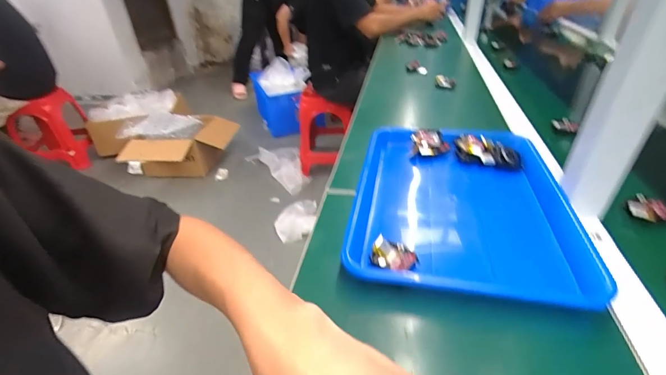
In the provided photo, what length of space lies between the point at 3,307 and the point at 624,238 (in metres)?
0.618

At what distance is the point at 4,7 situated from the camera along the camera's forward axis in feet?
5.417

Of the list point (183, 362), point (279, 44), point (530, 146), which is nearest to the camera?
point (530, 146)

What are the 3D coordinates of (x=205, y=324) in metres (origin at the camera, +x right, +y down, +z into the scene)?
(-0.405, 0.436, 1.050)

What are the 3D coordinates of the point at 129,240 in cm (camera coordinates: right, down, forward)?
(-16.8, 4.4, 27.3)

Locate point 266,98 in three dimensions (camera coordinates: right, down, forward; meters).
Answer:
(-0.430, -0.575, 2.139)

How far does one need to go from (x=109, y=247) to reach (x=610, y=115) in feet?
1.579

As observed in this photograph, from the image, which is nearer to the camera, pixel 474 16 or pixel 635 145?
pixel 635 145

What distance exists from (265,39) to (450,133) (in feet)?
7.795

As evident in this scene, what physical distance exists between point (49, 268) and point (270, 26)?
2.483m

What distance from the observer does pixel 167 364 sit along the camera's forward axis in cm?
98.0

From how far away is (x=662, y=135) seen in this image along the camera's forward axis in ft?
4.488

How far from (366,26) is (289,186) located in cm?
83.9

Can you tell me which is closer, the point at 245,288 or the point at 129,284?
the point at 245,288

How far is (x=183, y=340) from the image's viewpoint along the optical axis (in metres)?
1.023

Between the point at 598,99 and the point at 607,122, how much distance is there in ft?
0.089

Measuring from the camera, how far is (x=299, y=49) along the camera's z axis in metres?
2.218

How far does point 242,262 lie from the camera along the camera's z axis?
28.8 centimetres

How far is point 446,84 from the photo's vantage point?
0.845m

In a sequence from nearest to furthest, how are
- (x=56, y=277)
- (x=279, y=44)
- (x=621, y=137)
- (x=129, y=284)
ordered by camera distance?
(x=56, y=277)
(x=129, y=284)
(x=621, y=137)
(x=279, y=44)

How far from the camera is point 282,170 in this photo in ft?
5.888

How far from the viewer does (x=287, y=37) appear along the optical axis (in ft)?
7.349

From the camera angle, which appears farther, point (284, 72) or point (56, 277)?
point (284, 72)
